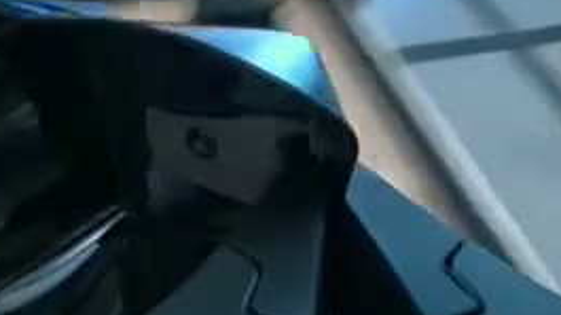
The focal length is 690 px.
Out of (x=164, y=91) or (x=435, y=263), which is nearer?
(x=435, y=263)

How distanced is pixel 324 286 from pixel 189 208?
0.049m

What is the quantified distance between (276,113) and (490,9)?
229.6 centimetres

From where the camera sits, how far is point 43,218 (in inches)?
5.51

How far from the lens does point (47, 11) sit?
11.7 centimetres

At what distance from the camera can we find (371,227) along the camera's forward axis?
0.081m

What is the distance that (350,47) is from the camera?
657 mm

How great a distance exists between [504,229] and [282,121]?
461 mm

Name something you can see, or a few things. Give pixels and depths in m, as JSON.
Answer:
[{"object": "glossy black plate", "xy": [106, 174], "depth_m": 0.132}]

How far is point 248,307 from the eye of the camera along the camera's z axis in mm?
63

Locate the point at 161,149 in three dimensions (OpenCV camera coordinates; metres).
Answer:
(-0.020, -0.002, 0.119)

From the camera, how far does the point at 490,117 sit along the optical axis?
6.187ft

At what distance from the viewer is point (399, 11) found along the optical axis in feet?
7.058

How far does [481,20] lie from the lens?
2.182 meters

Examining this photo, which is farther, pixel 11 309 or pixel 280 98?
pixel 11 309

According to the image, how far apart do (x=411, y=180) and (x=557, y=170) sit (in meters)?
1.384

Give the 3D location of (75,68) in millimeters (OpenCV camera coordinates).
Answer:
(-36, -16, 120)

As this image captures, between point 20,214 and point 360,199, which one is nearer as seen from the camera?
point 360,199
